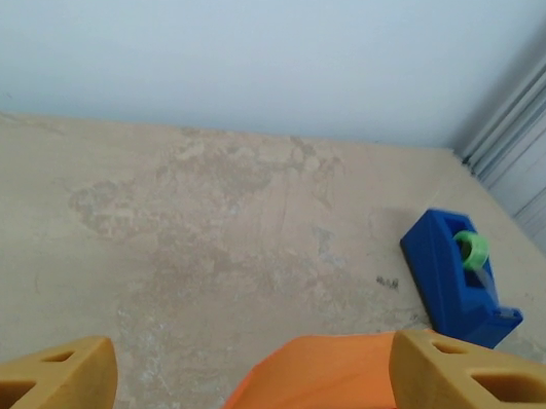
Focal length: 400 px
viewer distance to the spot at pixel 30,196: 38.2 centimeters.
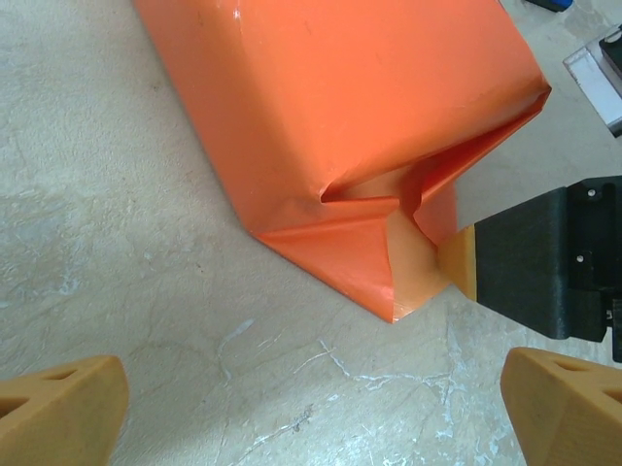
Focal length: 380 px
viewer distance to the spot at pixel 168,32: 15.6 centimeters.
